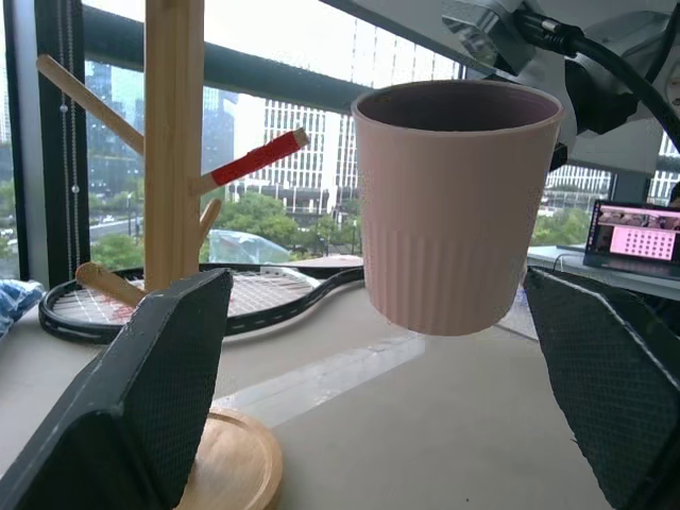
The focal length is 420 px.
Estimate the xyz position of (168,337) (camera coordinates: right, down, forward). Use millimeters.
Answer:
(-28, 13, 67)

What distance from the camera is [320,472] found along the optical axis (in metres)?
0.264

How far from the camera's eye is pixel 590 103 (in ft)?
0.952

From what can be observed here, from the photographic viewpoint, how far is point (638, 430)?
6.3 centimetres

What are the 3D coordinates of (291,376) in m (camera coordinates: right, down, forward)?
(-0.045, 0.112, 0.391)

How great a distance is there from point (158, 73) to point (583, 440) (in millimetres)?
209

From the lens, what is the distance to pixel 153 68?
19.0cm

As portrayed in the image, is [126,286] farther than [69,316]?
No

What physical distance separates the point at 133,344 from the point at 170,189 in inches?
6.11

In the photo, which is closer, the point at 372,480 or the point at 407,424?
the point at 372,480

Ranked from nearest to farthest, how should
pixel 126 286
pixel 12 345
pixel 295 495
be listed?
pixel 126 286
pixel 295 495
pixel 12 345

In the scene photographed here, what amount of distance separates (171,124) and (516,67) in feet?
0.659

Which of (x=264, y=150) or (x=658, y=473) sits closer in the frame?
(x=658, y=473)

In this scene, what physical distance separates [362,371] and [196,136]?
0.283m

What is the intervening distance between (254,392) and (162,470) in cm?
30.7

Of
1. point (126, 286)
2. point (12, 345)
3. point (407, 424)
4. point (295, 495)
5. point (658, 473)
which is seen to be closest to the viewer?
point (658, 473)

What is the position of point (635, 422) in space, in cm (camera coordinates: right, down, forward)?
(4.6, 2.6, 6.4)

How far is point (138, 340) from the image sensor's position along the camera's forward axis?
64 millimetres

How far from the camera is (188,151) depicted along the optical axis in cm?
20.3

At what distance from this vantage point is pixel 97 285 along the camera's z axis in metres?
0.162

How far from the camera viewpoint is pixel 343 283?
708 mm

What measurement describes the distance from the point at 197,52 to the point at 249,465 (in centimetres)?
23.0

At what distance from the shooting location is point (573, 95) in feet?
0.941
